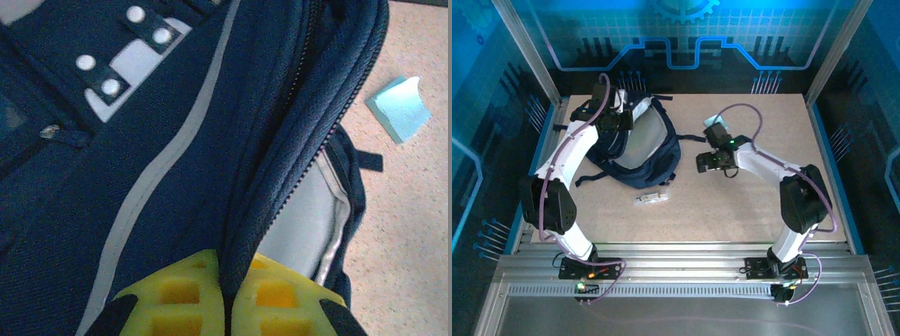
camera-nearest of pixel (388,92) and pixel (140,284) ... Pixel (140,284).
true distance pixel (388,92) to pixel (374,276) ... 249 mm.
distant one of pixel (398,90), pixel (180,286) ... Pixel (398,90).
true distance pixel (180,286) to pixel (380,131) ... 398 mm.
